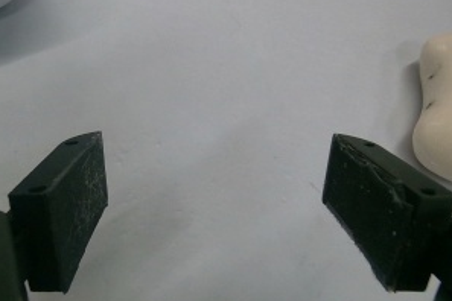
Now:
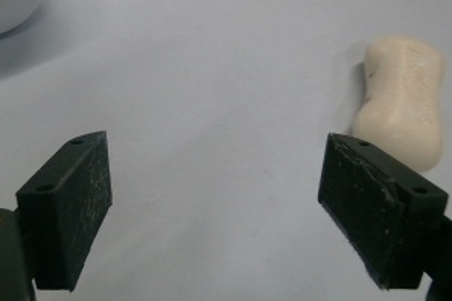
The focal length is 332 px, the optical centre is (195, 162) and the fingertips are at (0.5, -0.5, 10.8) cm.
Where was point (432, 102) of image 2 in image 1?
out of view
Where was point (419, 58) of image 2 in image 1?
out of view
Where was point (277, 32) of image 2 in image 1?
[319, 26]
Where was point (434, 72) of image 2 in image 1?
out of view
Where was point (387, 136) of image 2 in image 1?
out of view
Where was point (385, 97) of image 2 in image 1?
out of view
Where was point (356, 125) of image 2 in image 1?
[418, 134]
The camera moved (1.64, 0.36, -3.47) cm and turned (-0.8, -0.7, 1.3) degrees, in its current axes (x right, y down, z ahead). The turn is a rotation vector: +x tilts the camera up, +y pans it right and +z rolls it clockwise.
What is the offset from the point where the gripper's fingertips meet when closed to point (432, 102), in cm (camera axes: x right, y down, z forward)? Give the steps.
Match in image 1: out of view, so can't triangulate
Estimated depth ~ 18.9 cm
Right of the camera ~ 13.7 cm
Down from the camera ~ -3.5 cm
Offset = (right, down, depth) - fingertips = (13.7, -3.5, 18.9) - (0.5, -0.5, 10.8) = (13.2, -3.0, 8.1) cm
Is that point where the fingertips would close? no
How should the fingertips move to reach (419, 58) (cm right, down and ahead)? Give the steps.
Match in image 1: out of view, so can't triangulate
Estimated depth ~ 20.1 cm
Right of the camera ~ 13.8 cm
Down from the camera ~ -6.4 cm
Offset = (right, down, depth) - fingertips = (13.8, -6.4, 20.1) - (0.5, -0.5, 10.8) = (13.3, -5.9, 9.3) cm
Is that point where the fingertips would close? no
